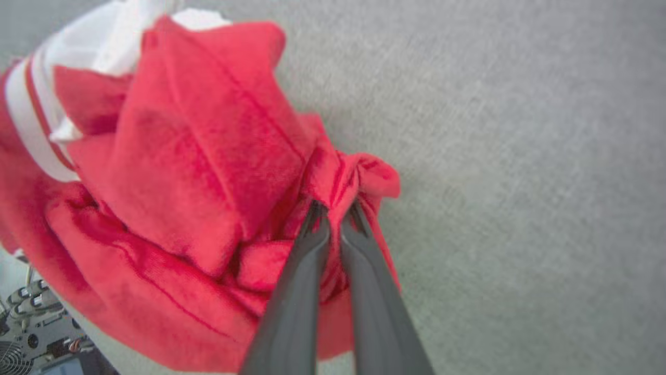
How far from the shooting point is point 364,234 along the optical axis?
8.2 cm

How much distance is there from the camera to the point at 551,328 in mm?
119

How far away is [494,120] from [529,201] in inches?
1.84

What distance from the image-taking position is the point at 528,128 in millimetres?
136

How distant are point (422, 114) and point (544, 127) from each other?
6.6cm

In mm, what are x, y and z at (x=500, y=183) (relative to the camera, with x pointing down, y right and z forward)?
(0, 89, 132)

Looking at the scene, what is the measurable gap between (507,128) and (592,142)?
47 millimetres

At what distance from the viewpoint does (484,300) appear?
124 mm

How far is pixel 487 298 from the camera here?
0.124m

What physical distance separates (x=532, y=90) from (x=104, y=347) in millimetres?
314

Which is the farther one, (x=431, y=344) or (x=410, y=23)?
(x=410, y=23)

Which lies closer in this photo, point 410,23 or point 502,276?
point 502,276

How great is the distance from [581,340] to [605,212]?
0.216ft

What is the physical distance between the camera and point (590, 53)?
142 mm

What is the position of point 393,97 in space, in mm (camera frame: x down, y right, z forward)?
(-50, 36, 146)

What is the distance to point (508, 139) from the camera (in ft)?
0.445

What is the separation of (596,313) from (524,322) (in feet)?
0.122

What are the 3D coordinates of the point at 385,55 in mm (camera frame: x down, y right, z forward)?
(-77, 32, 152)

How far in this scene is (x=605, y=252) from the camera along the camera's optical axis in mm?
121

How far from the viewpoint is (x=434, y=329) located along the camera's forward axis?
12.6cm
